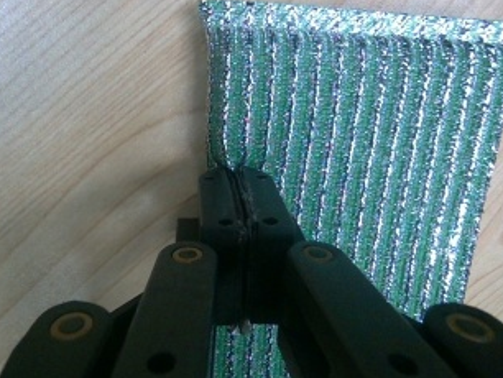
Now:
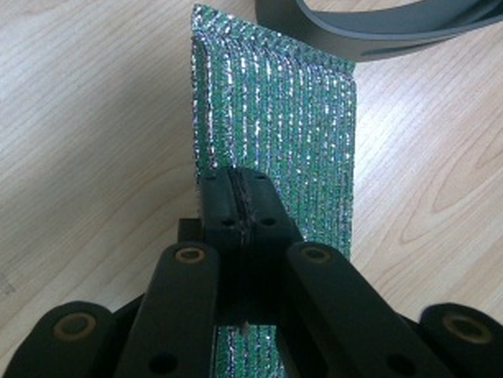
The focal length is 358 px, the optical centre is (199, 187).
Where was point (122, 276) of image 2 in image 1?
[81, 294]
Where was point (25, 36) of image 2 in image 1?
out of view
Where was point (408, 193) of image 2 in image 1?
out of view
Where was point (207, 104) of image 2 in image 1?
moved
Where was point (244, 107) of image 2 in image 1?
moved
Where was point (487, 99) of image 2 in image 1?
out of view
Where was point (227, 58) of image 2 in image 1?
moved
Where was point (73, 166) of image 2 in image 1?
out of view
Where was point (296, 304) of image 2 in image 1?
on the gripper
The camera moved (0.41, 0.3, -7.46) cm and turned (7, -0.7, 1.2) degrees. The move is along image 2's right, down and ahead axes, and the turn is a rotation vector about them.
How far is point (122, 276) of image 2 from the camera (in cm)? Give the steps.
Match in image 1: (81, 294)
Lens distortion: small
Without the rotation = (81, 294) rotated by (-7, 0.7, -1.2) degrees = (83, 346)
Parallax in y = 346 − 276 = 70 px
Pixels from centre = 346 − 187 = 159 px
Depth = (focal length × move down − pixels from centre × move ahead) ÷ parallax = (358 × 0.3 − 159 × (-7.46)) ÷ 70 = (107.4 − (-1186.14)) ÷ 70 = 1293.54 ÷ 70 = 18.5 cm
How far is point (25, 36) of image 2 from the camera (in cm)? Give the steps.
Match in image 1: out of view, so can't triangulate
Depth ≈ 16.9 cm
